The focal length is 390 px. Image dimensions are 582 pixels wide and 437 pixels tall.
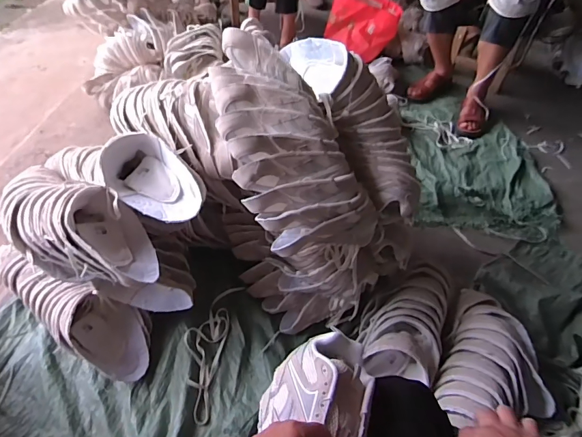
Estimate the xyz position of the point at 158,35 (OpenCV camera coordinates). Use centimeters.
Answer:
(-51.1, -70.4, 151.1)

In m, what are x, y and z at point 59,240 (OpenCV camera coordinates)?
(-0.426, 0.040, 0.722)

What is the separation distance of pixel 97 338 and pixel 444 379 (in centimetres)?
79.9

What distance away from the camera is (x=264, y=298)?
103.8 cm

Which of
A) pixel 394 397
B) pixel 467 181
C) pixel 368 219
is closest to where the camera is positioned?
pixel 394 397

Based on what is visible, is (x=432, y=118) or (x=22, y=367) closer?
(x=22, y=367)

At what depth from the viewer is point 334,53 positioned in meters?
0.888

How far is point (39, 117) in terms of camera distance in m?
1.661

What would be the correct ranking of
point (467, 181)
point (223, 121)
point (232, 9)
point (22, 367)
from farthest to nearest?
point (232, 9) > point (467, 181) > point (22, 367) > point (223, 121)

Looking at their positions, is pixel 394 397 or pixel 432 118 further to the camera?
pixel 432 118

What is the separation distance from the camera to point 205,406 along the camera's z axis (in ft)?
2.915

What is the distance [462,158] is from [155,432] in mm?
1400

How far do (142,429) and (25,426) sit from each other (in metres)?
0.255

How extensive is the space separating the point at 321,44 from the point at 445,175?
2.764ft

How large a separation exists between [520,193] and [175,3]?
1625 mm

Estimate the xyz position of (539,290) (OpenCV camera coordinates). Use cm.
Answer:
(69.5, 20.2, 109.5)

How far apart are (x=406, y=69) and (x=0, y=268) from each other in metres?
1.986

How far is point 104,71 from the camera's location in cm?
158.3

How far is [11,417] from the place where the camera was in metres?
0.857

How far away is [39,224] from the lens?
0.735m

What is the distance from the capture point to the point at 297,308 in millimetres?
1012

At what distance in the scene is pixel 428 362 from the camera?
0.913m

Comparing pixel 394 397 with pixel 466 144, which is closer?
pixel 394 397
